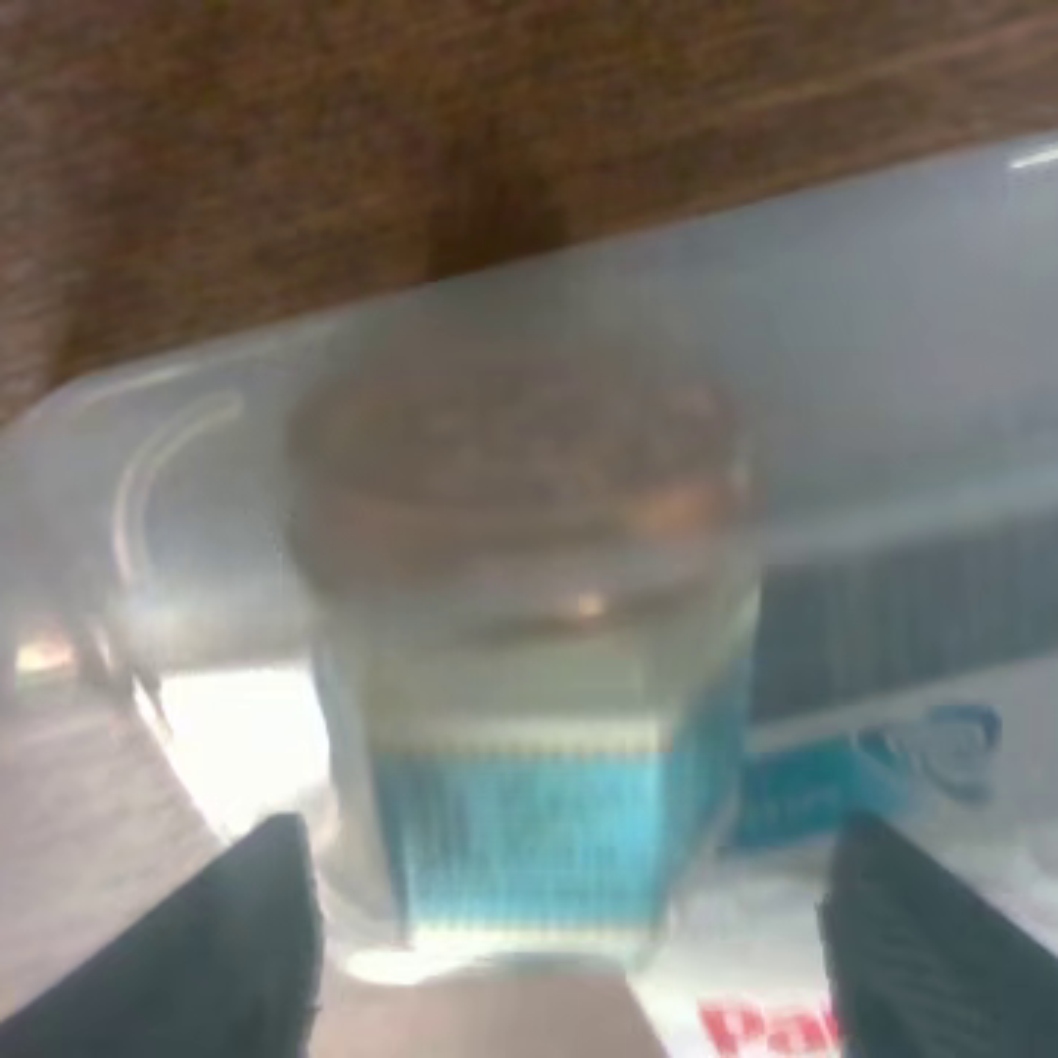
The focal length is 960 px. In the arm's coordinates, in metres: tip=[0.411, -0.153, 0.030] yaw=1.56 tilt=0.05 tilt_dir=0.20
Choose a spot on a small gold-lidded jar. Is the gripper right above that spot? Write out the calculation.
Small gold-lidded jar: pixel (524, 480)
Where the gripper would land: (573, 652)
Gap right in the image ≈ -0.006 m
Gap up in the image ≈ 0.027 m
Image right, in the arm's axes = (cos(yaw), sin(yaw)) = (cos(1.56), sin(1.56)) = (0.011, 1.000)
Image up, in the arm's axes = (-sin(yaw), cos(yaw)) = (-1.000, 0.011)
Move = gap right * image right + gap up * image up = -0.006 * (0.011, 1.000) + 0.027 * (-1.000, 0.011) = (-0.027, -0.006) m
Target = tip + move = (0.411, -0.153) + (-0.027, -0.006) = (0.384, -0.159) m
Distance to move = sqrt((-0.027)^2 + (-0.006)^2) = 0.028 m
Lined up (within 0.02 m)? 0.028 >= 0.02, so no
